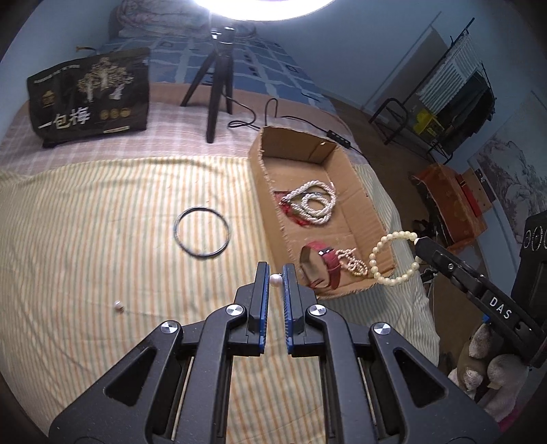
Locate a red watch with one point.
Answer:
(323, 268)

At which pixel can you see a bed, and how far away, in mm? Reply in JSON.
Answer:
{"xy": [103, 211], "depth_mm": 202}

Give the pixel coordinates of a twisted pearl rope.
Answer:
(313, 203)

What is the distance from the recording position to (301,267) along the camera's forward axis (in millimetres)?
262

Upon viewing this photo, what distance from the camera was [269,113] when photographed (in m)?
0.454

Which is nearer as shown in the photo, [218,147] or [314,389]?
[314,389]

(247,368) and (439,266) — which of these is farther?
(247,368)

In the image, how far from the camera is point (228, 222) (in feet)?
0.888

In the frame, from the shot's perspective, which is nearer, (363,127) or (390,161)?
(390,161)

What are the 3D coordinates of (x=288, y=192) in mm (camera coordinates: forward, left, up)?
(329, -22, 36)

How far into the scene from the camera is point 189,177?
27.9 centimetres

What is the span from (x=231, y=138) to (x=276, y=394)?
0.400 metres

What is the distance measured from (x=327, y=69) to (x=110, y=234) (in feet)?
6.288

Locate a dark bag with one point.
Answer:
[92, 95]

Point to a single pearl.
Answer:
[276,280]

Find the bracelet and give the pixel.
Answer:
[386, 259]

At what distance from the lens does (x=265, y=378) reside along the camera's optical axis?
7.32 inches

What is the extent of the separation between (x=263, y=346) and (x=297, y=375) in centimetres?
20.0

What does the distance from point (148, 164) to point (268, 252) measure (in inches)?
8.40

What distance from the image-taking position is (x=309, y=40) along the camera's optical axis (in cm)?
119.6

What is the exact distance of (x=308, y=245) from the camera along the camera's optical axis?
0.243m

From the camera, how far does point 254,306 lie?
0.265 ft

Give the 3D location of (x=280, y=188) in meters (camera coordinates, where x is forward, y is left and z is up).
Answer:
(0.329, -0.011, 0.044)
